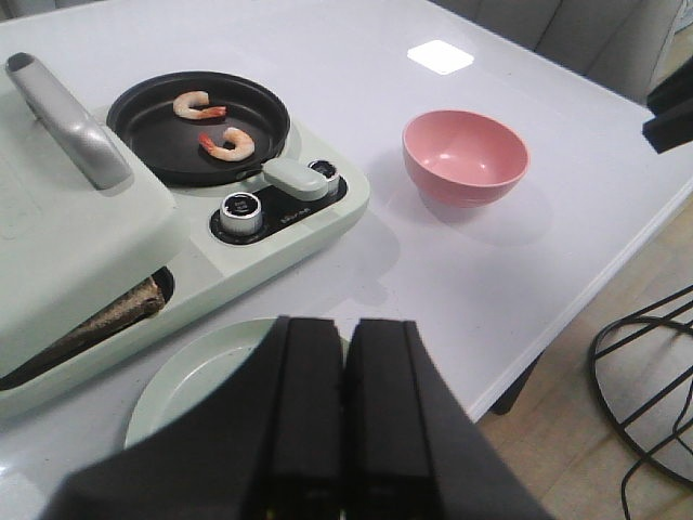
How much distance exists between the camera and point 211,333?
40.8 cm

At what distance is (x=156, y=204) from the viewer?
337mm

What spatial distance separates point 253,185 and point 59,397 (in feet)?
0.73

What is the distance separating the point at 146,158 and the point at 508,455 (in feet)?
3.61

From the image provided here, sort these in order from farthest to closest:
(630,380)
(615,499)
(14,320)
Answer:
(630,380) > (615,499) > (14,320)

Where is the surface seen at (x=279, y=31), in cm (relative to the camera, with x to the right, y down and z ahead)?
(-10.4, -31.5, 82.5)

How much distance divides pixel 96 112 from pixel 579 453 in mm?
1254

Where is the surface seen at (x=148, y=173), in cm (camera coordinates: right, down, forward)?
(-13.2, -4.1, 35.5)

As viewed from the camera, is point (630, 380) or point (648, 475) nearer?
point (648, 475)

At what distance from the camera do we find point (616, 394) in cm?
138.2

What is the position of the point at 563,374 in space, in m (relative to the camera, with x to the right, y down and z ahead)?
(0.571, 0.365, 1.412)

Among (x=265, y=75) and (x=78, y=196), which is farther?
(x=265, y=75)

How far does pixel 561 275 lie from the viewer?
0.53 meters

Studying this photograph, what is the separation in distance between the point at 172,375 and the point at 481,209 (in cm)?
36.2

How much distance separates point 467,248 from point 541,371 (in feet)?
3.33

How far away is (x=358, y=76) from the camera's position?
0.76m

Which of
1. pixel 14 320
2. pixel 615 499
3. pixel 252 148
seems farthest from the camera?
pixel 615 499

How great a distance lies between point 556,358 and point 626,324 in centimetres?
25.6

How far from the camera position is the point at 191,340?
0.43 meters

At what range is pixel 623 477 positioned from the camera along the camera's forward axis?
1231 millimetres

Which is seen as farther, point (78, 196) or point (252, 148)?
point (252, 148)

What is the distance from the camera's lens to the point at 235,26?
2.684 feet

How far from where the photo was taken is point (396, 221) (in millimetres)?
555
